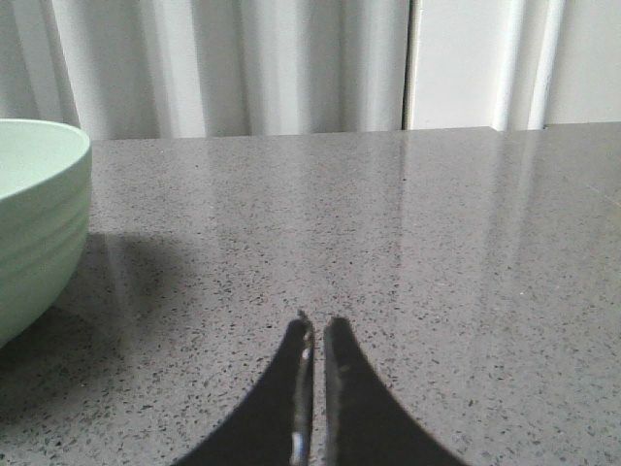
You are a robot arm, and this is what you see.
Input: How far away from the viewer does pixel x=202, y=287 sit?
Output: About 0.298 m from the camera.
Input: Estimate the distance from the camera to pixel x=174, y=240.
Output: Pixel x=174, y=240 sits about 0.360 m away.
Input: How much distance separates the camera from pixel x=181, y=104?
Output: That's 0.640 m.
Input: Tell me how far into the scene pixel x=83, y=276 sits, measured from the camera.
Output: Maybe 0.314 m.
